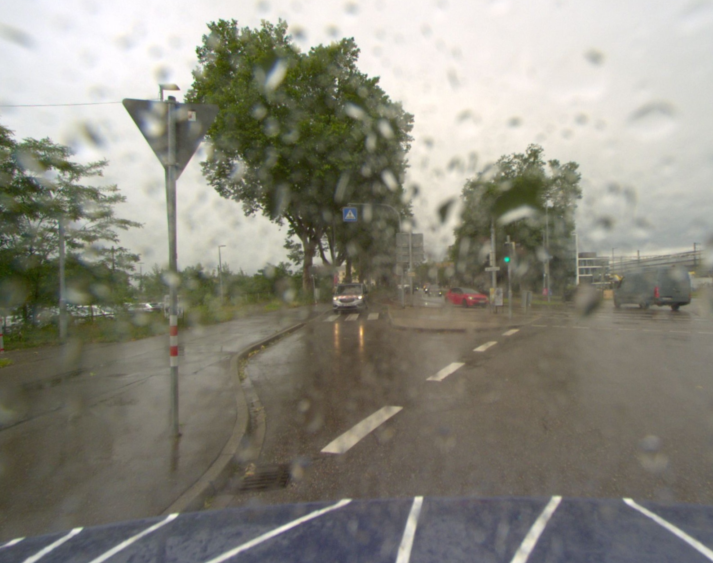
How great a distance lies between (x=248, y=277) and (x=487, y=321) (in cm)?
3948

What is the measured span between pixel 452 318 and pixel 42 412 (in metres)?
15.1

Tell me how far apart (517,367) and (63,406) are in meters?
7.08

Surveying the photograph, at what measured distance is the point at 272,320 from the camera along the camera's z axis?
2028 centimetres

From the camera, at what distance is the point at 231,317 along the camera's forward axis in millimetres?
22422

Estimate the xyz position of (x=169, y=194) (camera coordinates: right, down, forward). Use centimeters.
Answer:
(-171, -81, 421)

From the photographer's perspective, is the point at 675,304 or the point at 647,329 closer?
the point at 647,329

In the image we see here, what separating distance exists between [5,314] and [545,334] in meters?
18.8

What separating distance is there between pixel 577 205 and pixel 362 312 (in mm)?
42666

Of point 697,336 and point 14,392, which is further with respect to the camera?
point 697,336

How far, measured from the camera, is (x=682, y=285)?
1982cm

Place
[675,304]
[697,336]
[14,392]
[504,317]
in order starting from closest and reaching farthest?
1. [14,392]
2. [697,336]
3. [504,317]
4. [675,304]

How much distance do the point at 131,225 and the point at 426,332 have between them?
11.9 metres

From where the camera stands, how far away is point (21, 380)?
318 inches

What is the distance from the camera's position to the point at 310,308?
96.2 ft

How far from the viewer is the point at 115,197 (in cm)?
1459

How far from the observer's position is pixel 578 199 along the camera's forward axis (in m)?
51.9

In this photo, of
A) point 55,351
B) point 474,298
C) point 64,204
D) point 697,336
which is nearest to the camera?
point 697,336

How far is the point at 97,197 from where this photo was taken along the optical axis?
1390 cm

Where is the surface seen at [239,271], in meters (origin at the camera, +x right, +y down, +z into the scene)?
(-13.94, -1.10, 54.05)

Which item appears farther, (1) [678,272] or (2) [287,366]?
(1) [678,272]

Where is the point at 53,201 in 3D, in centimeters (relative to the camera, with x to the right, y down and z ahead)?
(-924, -245, 1453)

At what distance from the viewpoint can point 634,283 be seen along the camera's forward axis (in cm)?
2414
